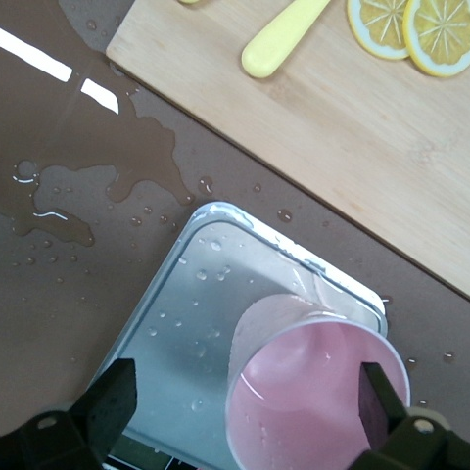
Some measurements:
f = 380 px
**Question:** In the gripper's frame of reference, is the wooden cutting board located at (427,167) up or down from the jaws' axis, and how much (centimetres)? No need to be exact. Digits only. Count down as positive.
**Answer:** -10

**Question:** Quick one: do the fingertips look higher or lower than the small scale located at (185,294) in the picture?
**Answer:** lower

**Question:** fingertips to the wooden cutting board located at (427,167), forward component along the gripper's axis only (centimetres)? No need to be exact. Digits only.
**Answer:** 10

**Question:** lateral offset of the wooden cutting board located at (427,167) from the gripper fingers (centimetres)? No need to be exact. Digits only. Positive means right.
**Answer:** 12

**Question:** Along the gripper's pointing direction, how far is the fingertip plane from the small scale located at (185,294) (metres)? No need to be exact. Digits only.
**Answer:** 0.06

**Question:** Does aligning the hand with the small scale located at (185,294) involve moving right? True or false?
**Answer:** false

